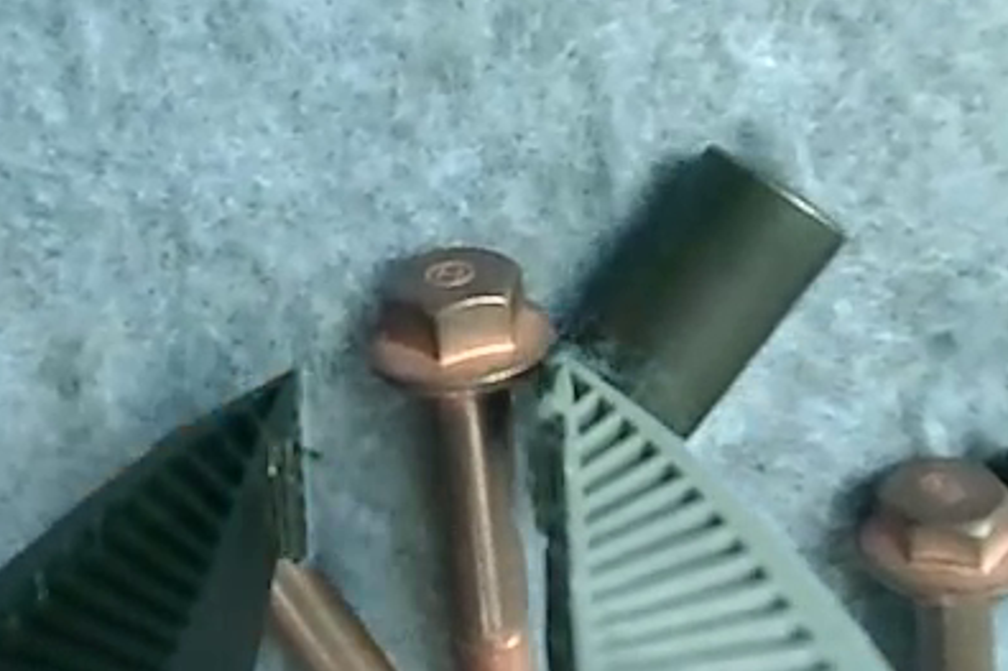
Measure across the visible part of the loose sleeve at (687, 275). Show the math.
True size ≈ 2.0 cm
Edge pixels: (626, 227), (769, 339)
Size in pixels = √((769 - 626)² + (339 - 227)²) = 182 px
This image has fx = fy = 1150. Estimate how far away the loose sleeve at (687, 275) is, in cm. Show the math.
Depth = focal length × true size / size in pixels = 1150 × 2.0 / 182 = 12.6 cm
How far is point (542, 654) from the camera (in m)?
0.145
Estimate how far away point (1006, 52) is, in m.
0.135
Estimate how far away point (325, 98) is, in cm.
12.4
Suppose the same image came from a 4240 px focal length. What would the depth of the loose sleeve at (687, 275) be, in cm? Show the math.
Depth = focal length × true size / size in pixels = 4240 × 2.0 / 182 = 46.6 cm
